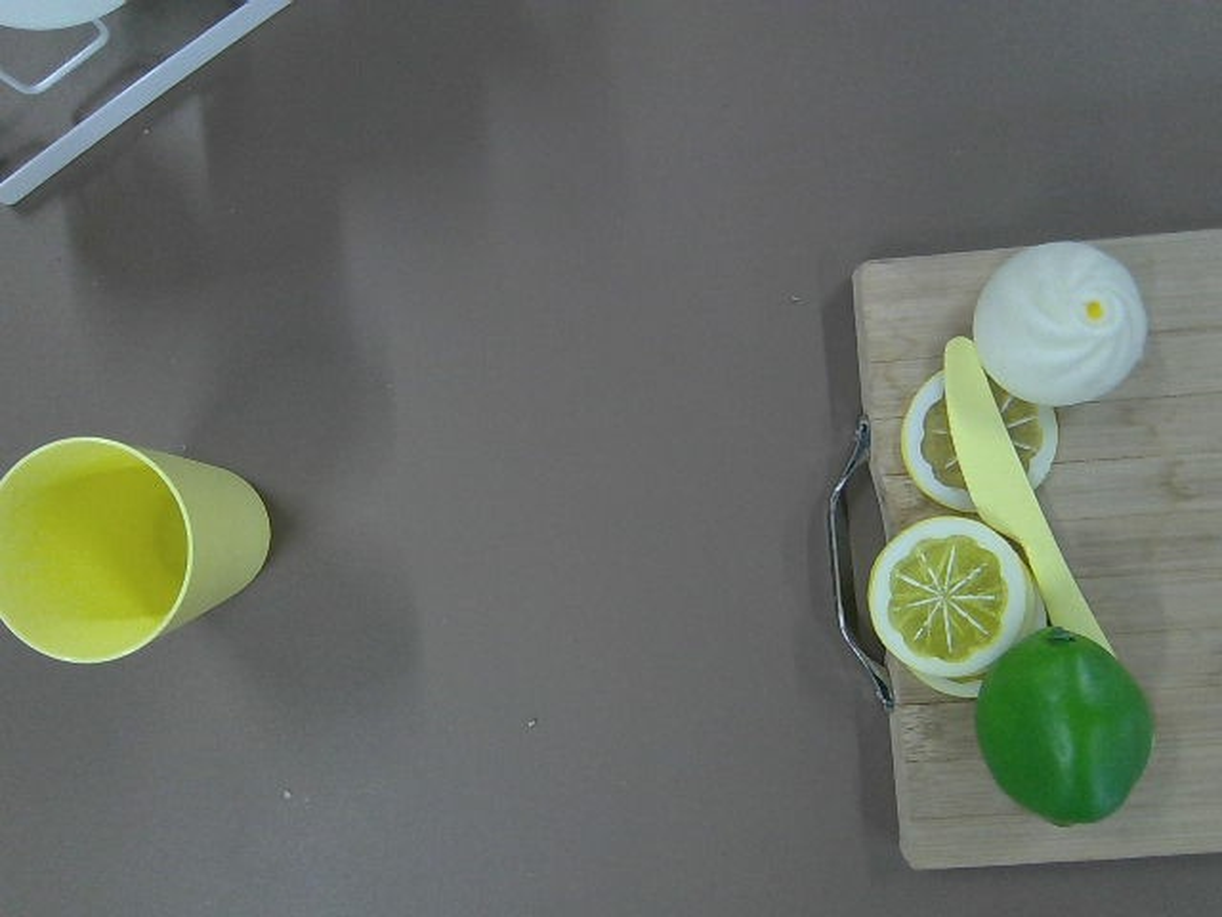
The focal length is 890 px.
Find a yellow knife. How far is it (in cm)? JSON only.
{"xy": [995, 476], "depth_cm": 33.6}
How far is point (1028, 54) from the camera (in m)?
0.363
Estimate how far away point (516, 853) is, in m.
0.367
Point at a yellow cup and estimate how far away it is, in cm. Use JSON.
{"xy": [125, 539], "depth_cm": 36.2}
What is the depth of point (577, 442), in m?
0.370
